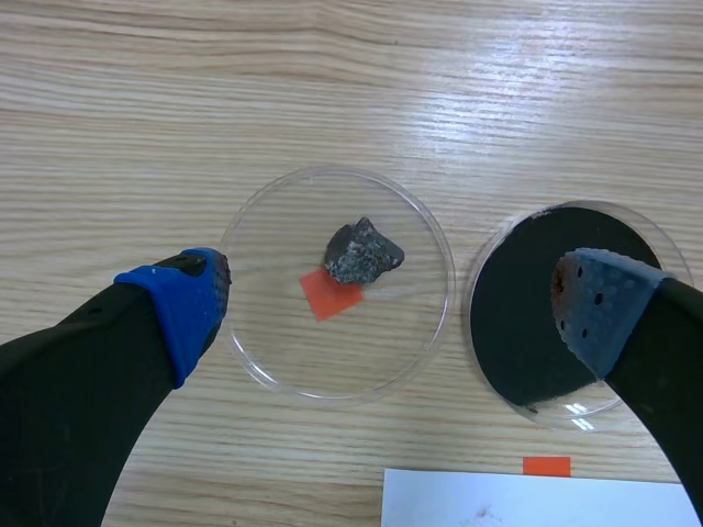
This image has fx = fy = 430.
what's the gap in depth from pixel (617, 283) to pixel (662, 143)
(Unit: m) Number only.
0.094
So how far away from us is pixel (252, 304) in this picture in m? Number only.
0.180
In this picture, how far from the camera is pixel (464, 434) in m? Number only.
0.182
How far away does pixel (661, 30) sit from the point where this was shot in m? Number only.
0.182
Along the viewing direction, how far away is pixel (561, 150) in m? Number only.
0.182
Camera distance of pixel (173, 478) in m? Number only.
0.180
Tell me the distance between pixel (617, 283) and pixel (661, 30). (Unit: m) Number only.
0.160
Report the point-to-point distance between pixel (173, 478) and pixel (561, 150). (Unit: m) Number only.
0.214
